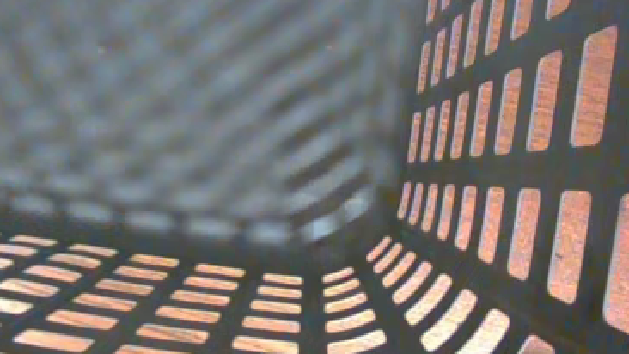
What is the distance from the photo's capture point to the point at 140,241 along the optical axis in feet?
1.047

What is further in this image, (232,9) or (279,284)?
(232,9)

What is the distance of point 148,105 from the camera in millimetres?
318

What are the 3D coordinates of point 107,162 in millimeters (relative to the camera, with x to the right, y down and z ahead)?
(-123, -9, 318)

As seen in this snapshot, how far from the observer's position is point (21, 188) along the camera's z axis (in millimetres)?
319

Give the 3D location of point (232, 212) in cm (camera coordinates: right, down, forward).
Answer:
(-4.8, 2.0, 31.8)

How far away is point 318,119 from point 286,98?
22mm

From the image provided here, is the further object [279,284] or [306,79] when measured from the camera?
[306,79]

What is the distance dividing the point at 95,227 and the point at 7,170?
2.62 inches

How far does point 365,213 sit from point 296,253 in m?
0.044

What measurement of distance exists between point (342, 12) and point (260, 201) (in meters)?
0.115

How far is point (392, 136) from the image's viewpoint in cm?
31.6

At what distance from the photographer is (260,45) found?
0.317 meters

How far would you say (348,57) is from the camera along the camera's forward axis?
0.316 meters

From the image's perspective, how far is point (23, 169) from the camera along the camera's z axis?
12.56 inches

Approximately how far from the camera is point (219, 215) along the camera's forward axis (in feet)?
1.043

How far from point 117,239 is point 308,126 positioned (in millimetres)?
131

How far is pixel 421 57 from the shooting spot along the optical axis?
306mm

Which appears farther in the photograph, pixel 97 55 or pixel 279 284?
pixel 97 55

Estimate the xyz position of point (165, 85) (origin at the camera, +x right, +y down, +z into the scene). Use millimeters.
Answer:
(-87, -54, 318)

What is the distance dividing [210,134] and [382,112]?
9.7 cm
